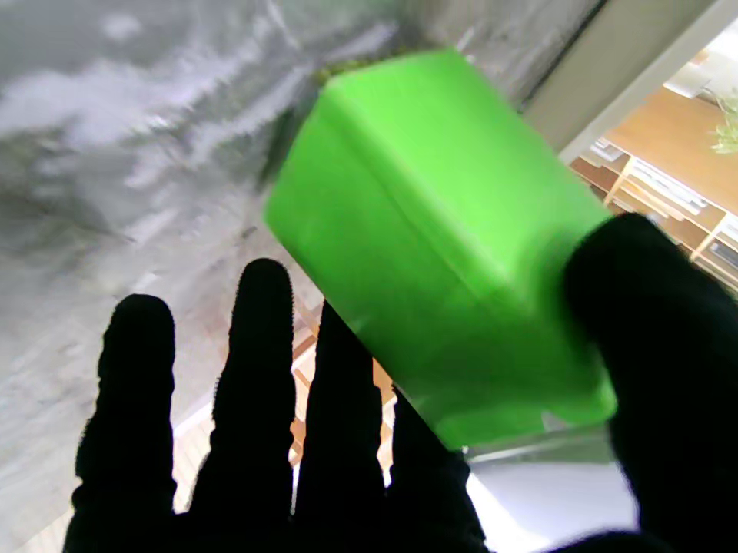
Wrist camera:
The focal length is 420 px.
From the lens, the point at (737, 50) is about 69 centimeters away.
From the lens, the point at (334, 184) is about 10 centimeters away.
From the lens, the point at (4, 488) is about 20 centimeters away.
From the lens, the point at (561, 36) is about 22 centimeters away.
